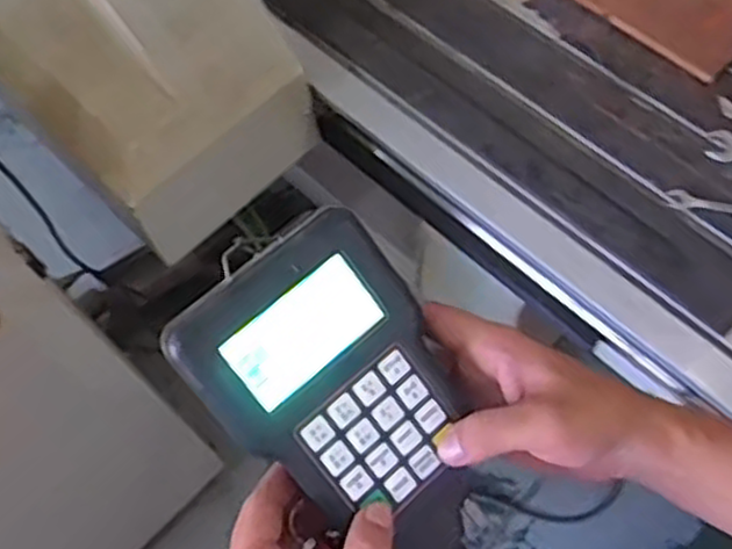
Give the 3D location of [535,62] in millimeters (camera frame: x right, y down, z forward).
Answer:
(205, -258, 994)

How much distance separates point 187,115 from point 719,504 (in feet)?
2.320

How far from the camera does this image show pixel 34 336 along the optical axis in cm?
124.0

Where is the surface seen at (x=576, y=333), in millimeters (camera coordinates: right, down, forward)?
(244, 68, 960)

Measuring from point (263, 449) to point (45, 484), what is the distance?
0.981 m

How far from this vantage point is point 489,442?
1.303 feet

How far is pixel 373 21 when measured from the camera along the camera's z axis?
1047mm

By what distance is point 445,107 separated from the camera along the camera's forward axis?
974 millimetres

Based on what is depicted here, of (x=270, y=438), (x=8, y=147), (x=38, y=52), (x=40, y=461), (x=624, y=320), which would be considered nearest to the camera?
(x=270, y=438)

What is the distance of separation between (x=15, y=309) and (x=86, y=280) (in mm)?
394

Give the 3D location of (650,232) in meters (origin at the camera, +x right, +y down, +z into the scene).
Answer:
(0.303, -0.045, 0.877)

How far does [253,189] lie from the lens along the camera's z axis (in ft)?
3.388

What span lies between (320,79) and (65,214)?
1073 mm

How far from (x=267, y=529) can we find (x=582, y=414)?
0.157 metres

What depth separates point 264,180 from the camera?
104.7cm

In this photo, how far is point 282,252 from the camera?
387mm

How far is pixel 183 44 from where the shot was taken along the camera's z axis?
911 mm

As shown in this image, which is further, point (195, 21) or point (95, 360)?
point (95, 360)

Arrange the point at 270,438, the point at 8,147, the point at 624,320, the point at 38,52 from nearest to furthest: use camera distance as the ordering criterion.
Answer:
the point at 270,438 → the point at 624,320 → the point at 38,52 → the point at 8,147

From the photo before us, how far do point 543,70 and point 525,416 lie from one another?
68.7cm

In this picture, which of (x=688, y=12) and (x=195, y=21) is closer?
(x=195, y=21)

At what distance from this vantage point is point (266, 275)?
38.6 centimetres

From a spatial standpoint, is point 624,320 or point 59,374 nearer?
point 624,320
